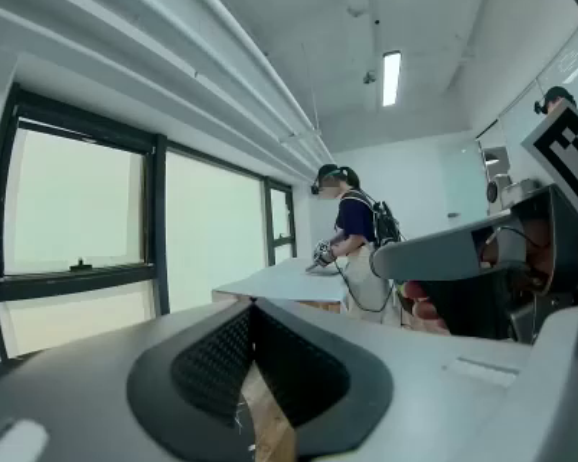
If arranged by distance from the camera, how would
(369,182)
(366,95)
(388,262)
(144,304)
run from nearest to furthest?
(388,262) < (144,304) < (366,95) < (369,182)

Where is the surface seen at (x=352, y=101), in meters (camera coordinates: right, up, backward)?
(1.244, 2.331, -3.543)

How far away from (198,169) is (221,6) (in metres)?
1.272

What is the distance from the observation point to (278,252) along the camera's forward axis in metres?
3.121

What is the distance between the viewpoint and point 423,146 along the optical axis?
3.694 m

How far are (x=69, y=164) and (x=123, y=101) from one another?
0.436m

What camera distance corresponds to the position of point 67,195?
0.734m

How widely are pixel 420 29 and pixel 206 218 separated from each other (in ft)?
11.307

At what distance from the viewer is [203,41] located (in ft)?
2.396

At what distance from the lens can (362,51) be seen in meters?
2.248

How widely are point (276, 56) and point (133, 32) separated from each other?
2188 mm

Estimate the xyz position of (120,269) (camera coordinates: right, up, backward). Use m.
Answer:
(-0.912, -0.251, -0.991)

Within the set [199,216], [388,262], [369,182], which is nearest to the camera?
[388,262]

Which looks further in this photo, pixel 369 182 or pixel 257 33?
pixel 369 182

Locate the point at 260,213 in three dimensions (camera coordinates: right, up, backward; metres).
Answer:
(-0.358, 0.213, -2.695)

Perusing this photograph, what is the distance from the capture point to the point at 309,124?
1.814m

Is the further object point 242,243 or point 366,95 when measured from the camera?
point 366,95

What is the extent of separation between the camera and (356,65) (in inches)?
100.20

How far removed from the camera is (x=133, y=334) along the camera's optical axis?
0.222ft

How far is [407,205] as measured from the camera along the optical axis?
12.582 feet

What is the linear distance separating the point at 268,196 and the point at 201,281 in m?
1.494

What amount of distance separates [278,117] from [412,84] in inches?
127.03

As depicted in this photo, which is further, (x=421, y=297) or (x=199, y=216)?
(x=199, y=216)
